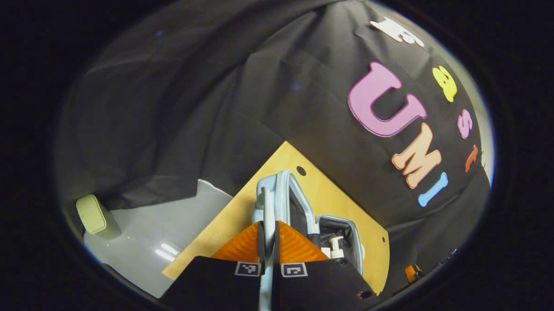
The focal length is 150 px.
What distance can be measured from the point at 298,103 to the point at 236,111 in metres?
0.28

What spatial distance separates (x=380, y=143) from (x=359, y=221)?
0.45 meters

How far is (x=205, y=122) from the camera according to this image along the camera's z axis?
577mm

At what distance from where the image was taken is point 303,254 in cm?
7.9

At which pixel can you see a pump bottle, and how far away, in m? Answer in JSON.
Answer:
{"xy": [333, 245], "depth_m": 0.361}

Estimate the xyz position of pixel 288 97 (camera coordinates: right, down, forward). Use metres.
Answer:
(0.051, -0.278, 0.584)

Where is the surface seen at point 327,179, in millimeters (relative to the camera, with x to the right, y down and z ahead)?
(252, 133, 702)

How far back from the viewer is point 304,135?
65.5 centimetres

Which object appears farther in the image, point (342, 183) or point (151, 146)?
point (342, 183)

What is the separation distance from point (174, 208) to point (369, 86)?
3.699 feet

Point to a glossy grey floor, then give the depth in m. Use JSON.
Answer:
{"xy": [156, 228], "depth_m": 0.462}

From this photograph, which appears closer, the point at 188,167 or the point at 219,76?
the point at 219,76

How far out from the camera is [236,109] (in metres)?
0.63

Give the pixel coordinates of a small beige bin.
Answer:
(91, 215)

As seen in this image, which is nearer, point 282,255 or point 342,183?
point 282,255

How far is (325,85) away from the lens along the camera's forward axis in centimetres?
50.8

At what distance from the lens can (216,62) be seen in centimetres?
39.3

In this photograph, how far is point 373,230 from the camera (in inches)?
24.66

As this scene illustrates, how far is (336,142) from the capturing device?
2.019 feet

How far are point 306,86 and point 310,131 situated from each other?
223 millimetres
